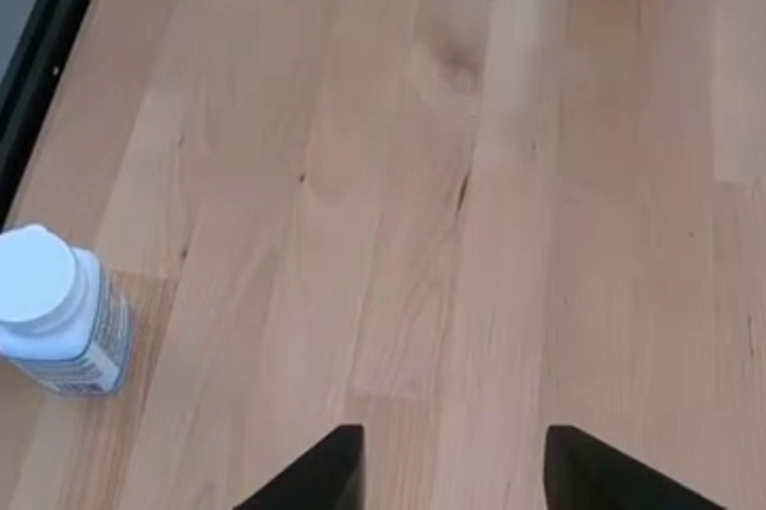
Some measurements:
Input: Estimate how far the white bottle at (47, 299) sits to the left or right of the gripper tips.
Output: 13.8 cm to the left
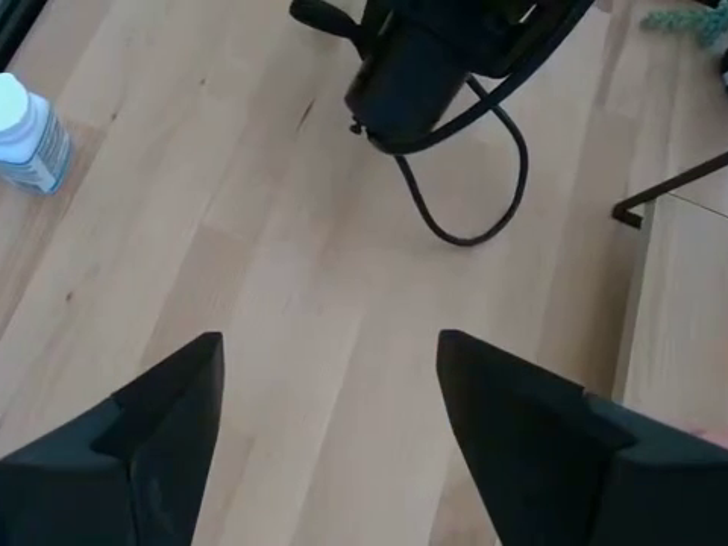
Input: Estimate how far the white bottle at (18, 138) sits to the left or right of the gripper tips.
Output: 18.1 cm to the left
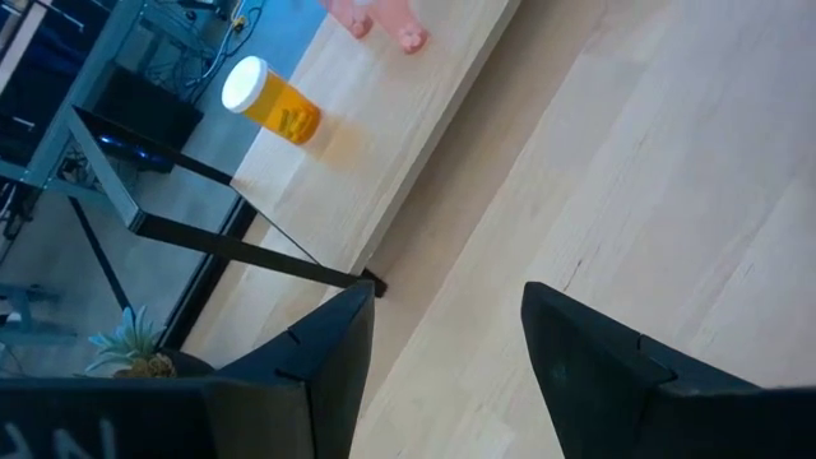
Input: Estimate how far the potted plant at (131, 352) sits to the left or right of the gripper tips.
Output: 24.5 cm to the left
